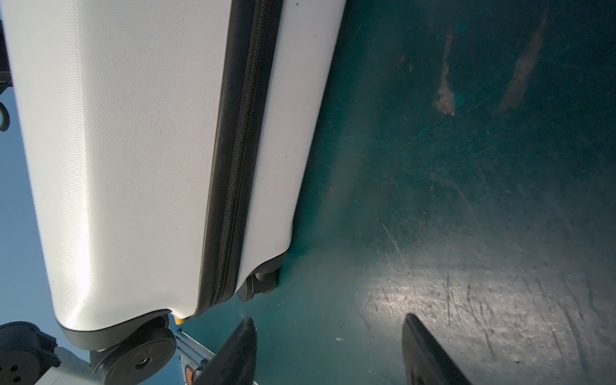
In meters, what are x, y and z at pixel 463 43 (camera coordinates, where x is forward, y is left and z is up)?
(0.168, -0.109, 0.098)

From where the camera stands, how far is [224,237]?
225mm

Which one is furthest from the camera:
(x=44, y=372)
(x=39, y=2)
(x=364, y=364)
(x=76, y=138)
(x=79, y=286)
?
(x=44, y=372)

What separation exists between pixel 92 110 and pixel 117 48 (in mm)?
33

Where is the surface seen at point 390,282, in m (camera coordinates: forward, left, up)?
(0.234, -0.079, -0.080)

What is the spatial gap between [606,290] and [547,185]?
0.062 m

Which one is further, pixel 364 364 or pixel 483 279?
pixel 364 364

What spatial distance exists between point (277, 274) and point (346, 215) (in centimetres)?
15.8

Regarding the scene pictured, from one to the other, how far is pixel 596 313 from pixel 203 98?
26.9cm

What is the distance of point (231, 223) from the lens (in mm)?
224

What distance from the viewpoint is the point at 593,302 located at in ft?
0.453

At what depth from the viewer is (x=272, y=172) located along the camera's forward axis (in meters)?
0.234

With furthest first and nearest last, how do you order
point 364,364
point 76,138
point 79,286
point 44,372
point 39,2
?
point 44,372 > point 364,364 > point 79,286 > point 76,138 > point 39,2

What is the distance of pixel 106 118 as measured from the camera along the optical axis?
0.141 m

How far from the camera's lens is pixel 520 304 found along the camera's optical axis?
163 millimetres

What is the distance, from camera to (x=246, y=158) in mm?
203

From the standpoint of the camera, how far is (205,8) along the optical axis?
5.71 inches

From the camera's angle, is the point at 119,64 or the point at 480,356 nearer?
the point at 119,64

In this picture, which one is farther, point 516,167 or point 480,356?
point 480,356

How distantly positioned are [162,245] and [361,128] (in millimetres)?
190

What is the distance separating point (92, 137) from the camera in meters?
0.142

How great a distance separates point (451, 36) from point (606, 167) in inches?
4.72

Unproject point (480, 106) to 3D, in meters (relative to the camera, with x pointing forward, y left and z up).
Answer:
(0.165, -0.120, 0.056)
